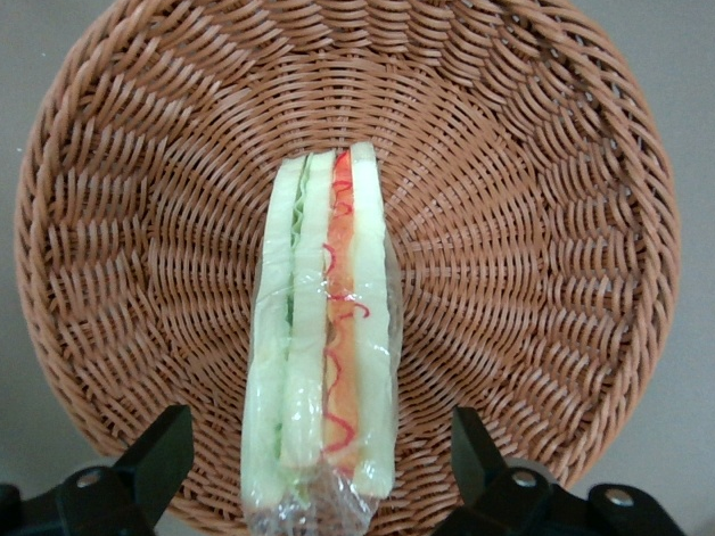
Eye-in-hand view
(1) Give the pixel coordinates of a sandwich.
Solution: (327, 323)
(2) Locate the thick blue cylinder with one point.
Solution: no thick blue cylinder in view
